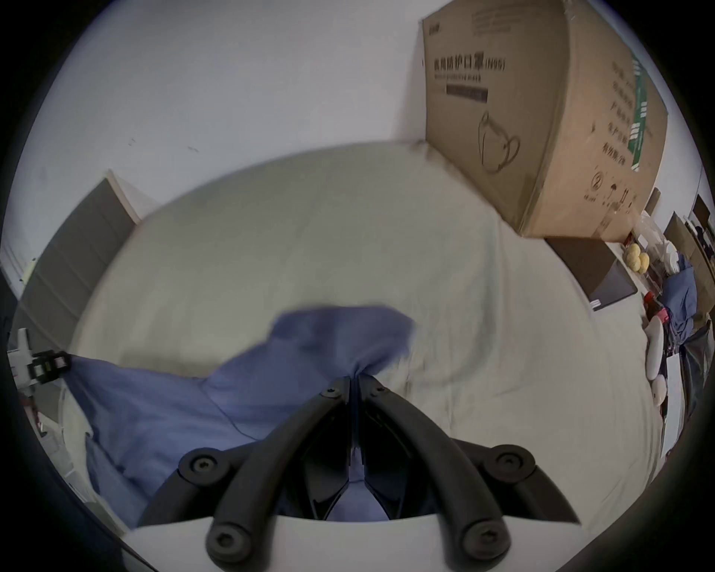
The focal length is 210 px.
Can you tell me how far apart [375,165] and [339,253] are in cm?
33.6

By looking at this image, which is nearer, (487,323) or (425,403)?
(425,403)

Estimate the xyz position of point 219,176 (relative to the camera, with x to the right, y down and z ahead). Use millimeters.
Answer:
(-580, -464, 688)

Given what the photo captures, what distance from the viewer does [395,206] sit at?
364 millimetres

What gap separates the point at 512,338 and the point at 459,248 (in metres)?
0.151

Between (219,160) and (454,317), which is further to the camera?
(219,160)

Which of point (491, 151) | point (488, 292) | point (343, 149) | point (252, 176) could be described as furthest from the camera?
point (343, 149)

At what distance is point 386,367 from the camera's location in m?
0.199

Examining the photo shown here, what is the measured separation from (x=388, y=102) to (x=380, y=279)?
27.60 inches

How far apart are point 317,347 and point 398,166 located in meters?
0.482

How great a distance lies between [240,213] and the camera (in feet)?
1.365

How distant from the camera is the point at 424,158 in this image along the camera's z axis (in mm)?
517

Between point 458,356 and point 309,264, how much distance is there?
225 millimetres

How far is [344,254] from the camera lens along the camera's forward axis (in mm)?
300

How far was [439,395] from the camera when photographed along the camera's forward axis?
17.9cm

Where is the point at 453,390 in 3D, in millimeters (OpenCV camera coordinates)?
(94, 102, 180)

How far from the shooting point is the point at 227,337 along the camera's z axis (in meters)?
0.235

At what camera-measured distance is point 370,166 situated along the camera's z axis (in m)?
0.489

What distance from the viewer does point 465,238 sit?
0.990 ft

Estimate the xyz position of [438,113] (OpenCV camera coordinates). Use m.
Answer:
(0.251, -0.536, 0.480)

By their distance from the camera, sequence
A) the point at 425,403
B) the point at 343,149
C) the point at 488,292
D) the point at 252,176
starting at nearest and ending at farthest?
the point at 425,403
the point at 488,292
the point at 252,176
the point at 343,149

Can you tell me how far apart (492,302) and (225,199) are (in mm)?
655

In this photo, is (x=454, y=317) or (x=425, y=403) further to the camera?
(x=454, y=317)
